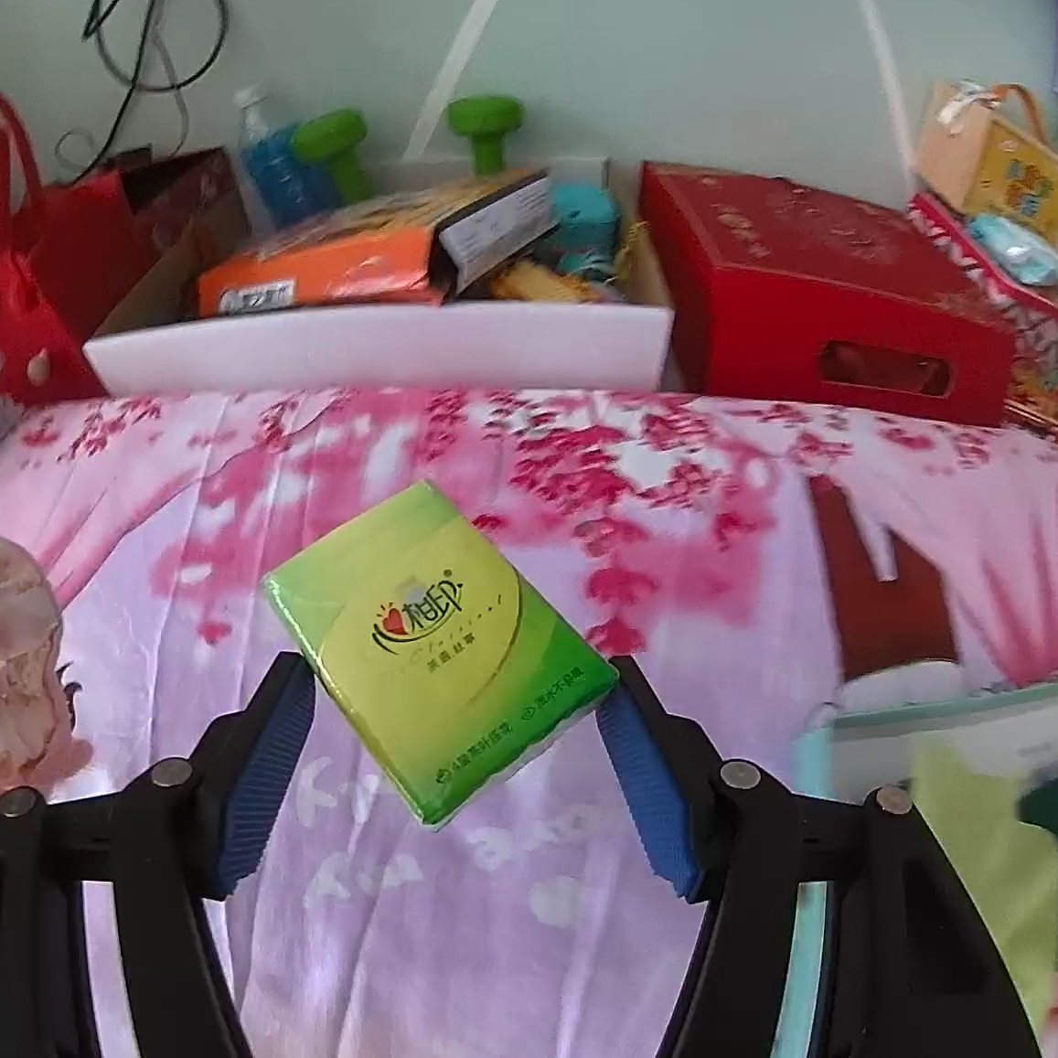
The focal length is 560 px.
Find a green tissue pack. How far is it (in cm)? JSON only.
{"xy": [440, 647], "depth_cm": 10.7}
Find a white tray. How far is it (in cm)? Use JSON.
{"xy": [889, 740], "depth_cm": 16.8}
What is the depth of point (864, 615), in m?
0.207
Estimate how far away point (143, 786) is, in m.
0.069
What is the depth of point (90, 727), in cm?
20.6
